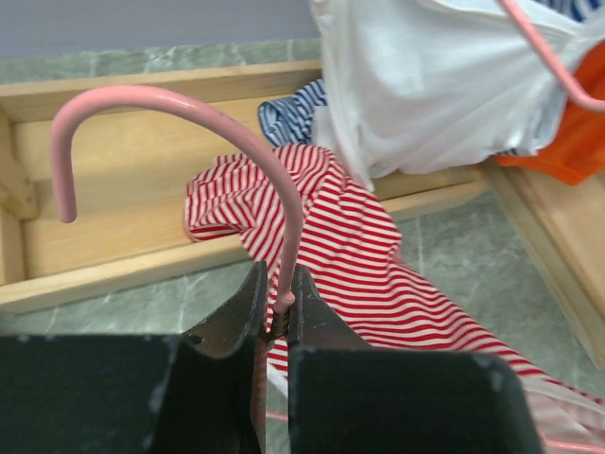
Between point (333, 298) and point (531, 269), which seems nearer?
point (333, 298)

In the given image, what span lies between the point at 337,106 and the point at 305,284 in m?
0.276

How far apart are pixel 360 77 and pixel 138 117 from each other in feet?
0.967

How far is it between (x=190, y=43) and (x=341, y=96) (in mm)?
303

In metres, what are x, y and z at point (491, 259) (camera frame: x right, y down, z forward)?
(0.267, 0.042, 0.518)

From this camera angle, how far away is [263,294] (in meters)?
0.109

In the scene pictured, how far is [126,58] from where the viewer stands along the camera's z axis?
1.635 feet

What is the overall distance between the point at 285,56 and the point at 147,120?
233 mm

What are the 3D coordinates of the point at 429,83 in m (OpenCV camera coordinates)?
(0.098, -0.111, 0.280)

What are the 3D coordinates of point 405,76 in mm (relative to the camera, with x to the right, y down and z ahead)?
(82, -121, 290)

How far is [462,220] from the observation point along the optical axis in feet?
1.739

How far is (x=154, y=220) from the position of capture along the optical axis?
1.386ft

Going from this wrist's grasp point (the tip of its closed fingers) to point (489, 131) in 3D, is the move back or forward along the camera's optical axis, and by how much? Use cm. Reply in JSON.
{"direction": "forward", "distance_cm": 11.8}

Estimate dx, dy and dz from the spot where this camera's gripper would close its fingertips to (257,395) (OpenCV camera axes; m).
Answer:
(-0.002, 0.012, -0.083)

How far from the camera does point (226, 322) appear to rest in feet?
0.283

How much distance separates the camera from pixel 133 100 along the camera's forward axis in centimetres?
8.3

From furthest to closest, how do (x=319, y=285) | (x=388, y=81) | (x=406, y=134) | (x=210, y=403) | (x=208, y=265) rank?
1. (x=208, y=265)
2. (x=319, y=285)
3. (x=406, y=134)
4. (x=388, y=81)
5. (x=210, y=403)

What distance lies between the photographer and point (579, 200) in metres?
0.594

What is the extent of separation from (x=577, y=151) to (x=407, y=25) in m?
0.252

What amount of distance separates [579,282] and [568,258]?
0.107 feet

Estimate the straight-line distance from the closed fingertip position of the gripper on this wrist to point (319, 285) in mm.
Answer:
238

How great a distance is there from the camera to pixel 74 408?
0.030 meters

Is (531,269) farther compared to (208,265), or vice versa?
(531,269)

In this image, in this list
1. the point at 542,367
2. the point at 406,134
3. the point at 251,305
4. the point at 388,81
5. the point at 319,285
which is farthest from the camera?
the point at 542,367

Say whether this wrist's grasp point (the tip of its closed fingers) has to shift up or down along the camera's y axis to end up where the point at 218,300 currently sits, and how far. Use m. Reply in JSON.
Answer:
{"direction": "down", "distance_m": 0.061}

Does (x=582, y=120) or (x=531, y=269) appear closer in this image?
(x=582, y=120)

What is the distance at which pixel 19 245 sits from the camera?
14.55 inches
